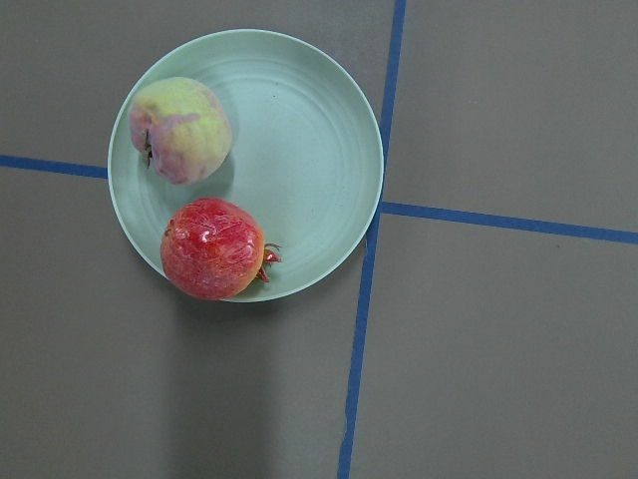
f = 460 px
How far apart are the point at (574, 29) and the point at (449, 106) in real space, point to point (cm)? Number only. 14.0
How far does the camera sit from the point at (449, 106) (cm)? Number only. 41.9
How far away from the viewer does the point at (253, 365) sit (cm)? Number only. 40.4
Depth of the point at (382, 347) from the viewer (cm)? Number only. 40.6
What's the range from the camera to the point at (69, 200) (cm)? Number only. 41.0
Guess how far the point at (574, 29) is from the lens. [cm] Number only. 42.5
